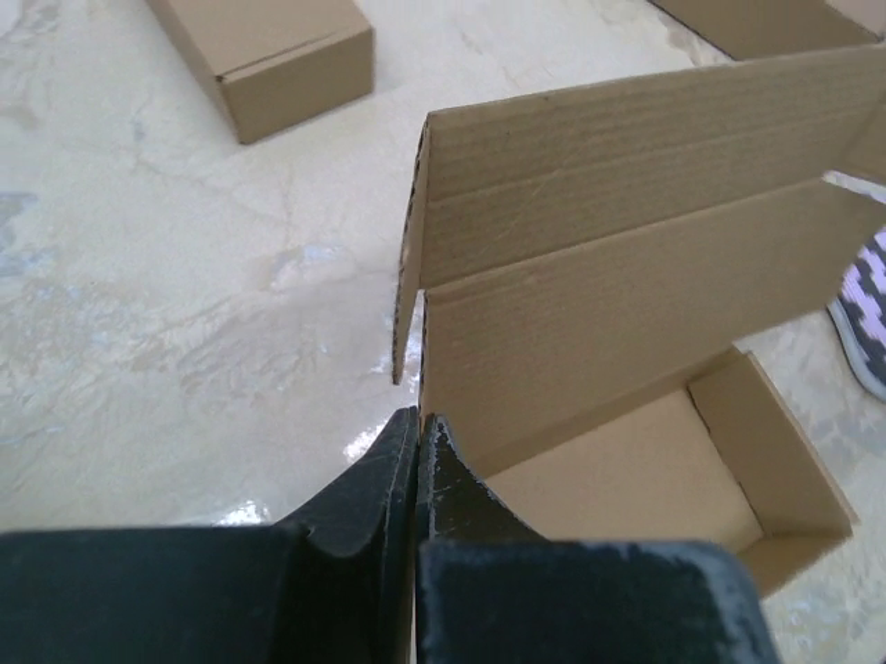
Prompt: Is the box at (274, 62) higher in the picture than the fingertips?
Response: yes

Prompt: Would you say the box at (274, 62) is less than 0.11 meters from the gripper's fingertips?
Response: no

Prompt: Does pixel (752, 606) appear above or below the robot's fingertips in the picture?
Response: below

